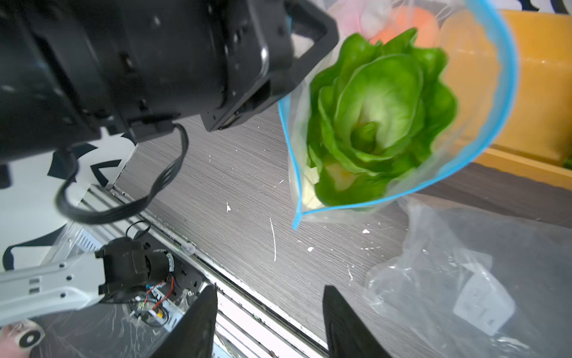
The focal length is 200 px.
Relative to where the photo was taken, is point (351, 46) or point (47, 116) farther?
point (351, 46)

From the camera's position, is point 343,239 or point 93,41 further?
point 343,239

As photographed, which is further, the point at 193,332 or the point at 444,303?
the point at 444,303

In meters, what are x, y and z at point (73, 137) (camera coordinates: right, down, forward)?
(-0.069, -0.014, 0.068)

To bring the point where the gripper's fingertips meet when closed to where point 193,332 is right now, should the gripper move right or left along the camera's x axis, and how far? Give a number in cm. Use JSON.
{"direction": "left", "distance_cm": 2.8}

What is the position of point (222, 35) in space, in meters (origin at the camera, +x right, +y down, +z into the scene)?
(-0.022, -0.055, 0.082)

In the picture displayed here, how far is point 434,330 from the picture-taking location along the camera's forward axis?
1.027ft

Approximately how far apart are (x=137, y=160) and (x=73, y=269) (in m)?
0.330

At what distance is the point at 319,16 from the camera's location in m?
0.129

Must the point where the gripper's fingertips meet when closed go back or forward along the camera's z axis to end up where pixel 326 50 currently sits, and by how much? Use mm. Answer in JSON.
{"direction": "forward", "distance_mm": 40}

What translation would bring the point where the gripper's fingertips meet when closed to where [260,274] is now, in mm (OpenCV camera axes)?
(-30, 121, 298)

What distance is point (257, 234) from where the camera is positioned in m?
0.413

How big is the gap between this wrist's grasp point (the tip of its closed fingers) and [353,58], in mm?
158

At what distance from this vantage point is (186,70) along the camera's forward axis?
78mm

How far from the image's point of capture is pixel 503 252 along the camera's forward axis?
1.040 ft

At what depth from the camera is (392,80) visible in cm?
14.0

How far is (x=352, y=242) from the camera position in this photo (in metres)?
0.369

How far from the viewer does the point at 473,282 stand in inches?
12.47

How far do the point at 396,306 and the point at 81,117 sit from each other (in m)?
0.431

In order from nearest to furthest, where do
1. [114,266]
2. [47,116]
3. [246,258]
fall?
[47,116]
[114,266]
[246,258]

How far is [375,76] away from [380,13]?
0.299 meters

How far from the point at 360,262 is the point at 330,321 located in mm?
316

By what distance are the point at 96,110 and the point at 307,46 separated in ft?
0.418

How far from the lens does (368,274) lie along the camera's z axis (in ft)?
1.152

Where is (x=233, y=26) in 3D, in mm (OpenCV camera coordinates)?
(-16, -54, 76)

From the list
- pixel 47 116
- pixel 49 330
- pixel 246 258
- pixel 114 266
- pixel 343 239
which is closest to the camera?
pixel 47 116

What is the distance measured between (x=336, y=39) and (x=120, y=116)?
139 mm
